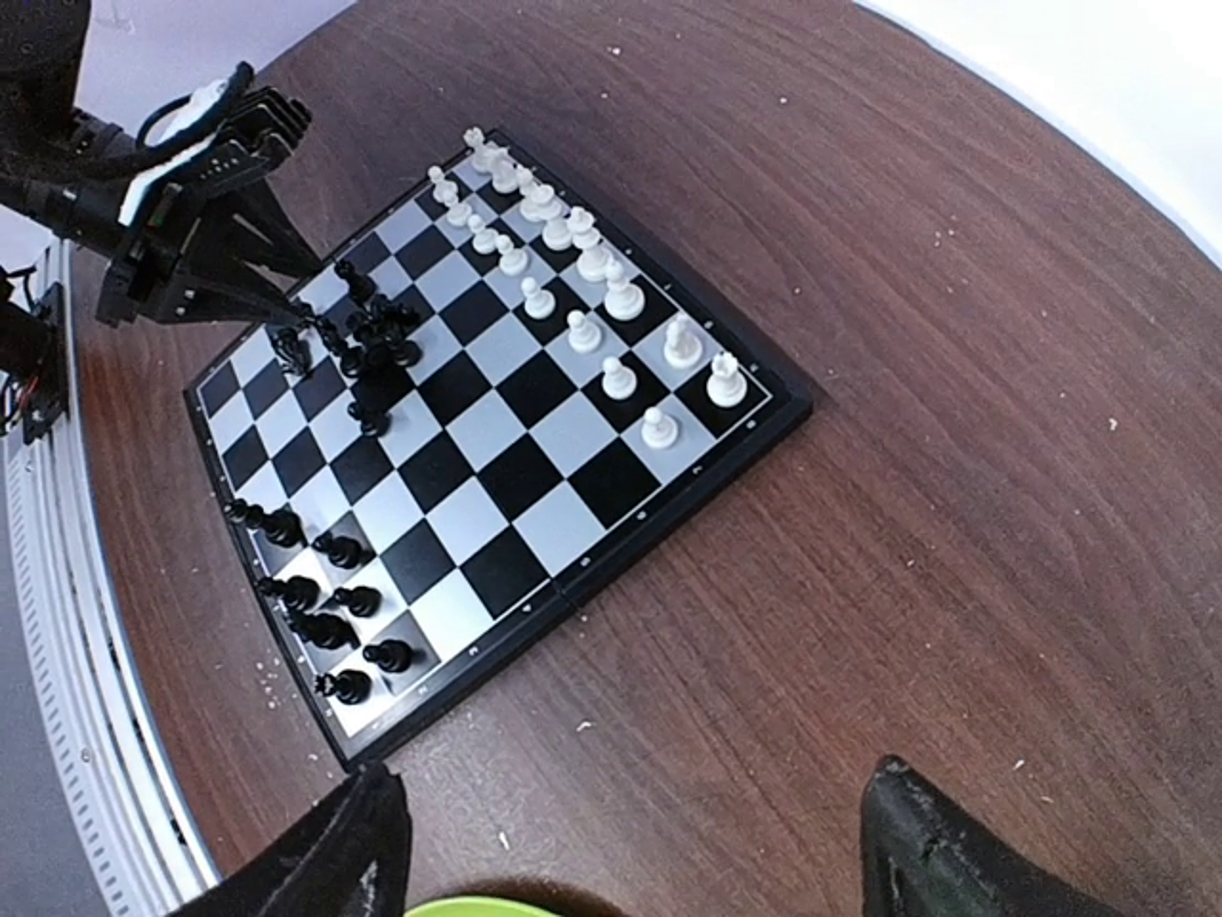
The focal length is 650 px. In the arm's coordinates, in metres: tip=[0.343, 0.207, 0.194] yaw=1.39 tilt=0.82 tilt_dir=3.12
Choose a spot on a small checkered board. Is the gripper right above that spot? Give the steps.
Small checkered board: pixel (510, 491)
Going straight down, the gripper lands at: (703, 740)
Gap right in the image ~ -0.083 m
Gap up in the image ~ 0.114 m
Image right, in the arm's axes = (cos(yaw), sin(yaw)) = (cos(1.39), sin(1.39)) = (0.180, 0.984)
Image up, in the arm's axes = (-sin(yaw), cos(yaw)) = (-0.984, 0.180)
Move = gap right * image right + gap up * image up = -0.083 * (0.180, 0.984) + 0.114 * (-0.984, 0.180) = (-0.127, -0.061) m
Goal = tip + move = (0.343, 0.207) + (-0.127, -0.061) = (0.216, 0.146) m
Length of the move = sqrt((-0.127)**2 + (-0.061)**2) = 0.141 m
Lined up (within 0.02 m)? 0.141 >= 0.02, so no
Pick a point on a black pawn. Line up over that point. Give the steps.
Black pawn: pixel (392, 658)
Going straight down, the gripper lands at: (703, 740)
Gap right in the image ~ -0.137 m
Gap up in the image ~ 0.035 m
Image right, in the arm's axes = (cos(yaw), sin(yaw)) = (cos(1.39), sin(1.39)) = (0.180, 0.984)
Image up, in the arm's axes = (-sin(yaw), cos(yaw)) = (-0.984, 0.180)
Move = gap right * image right + gap up * image up = -0.137 * (0.180, 0.984) + 0.035 * (-0.984, 0.180) = (-0.059, -0.129) m
Goal = tip + move = (0.343, 0.207) + (-0.059, -0.129) = (0.284, 0.078) m
Length of the move = sqrt((-0.059)**2 + (-0.129)**2) = 0.142 m
Lined up already (within 0.02 m)? 0.142 >= 0.02, so no
